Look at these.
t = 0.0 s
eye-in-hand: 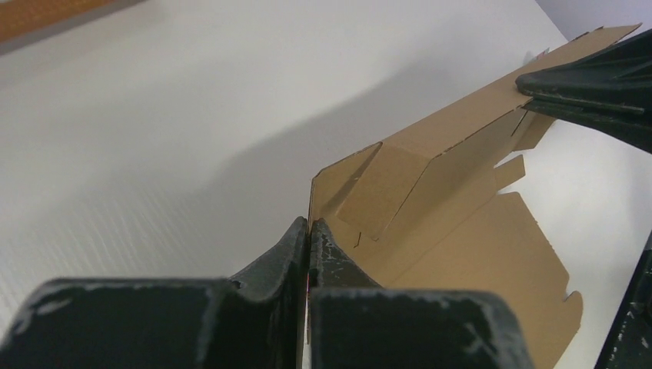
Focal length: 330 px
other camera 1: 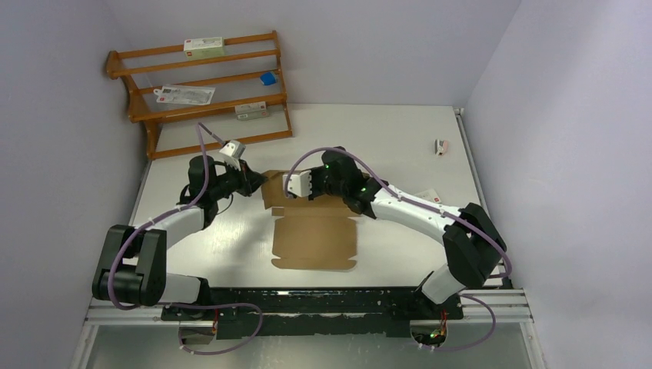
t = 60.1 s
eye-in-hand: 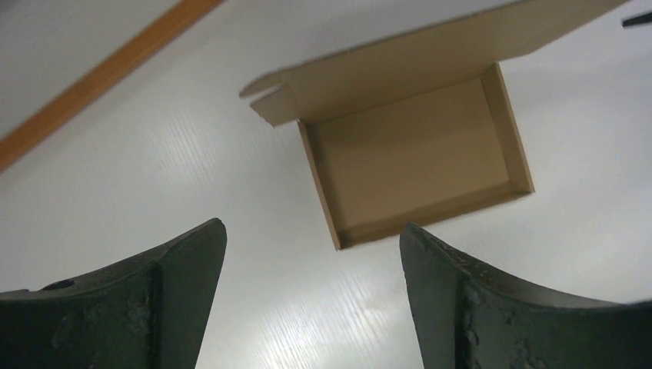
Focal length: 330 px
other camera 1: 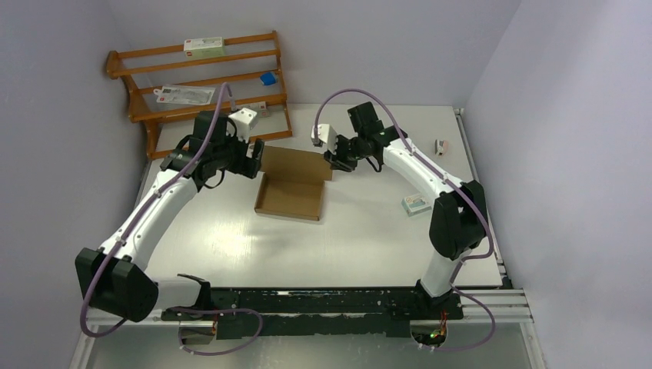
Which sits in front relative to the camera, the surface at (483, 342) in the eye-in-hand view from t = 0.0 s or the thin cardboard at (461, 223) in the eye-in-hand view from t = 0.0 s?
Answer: the surface at (483, 342) in the eye-in-hand view from t = 0.0 s
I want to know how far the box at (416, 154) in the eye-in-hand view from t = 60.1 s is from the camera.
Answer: 34.5 cm
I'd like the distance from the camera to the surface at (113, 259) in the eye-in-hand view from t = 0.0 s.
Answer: 20.9 cm
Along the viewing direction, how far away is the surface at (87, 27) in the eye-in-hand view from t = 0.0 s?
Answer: 25.4 cm
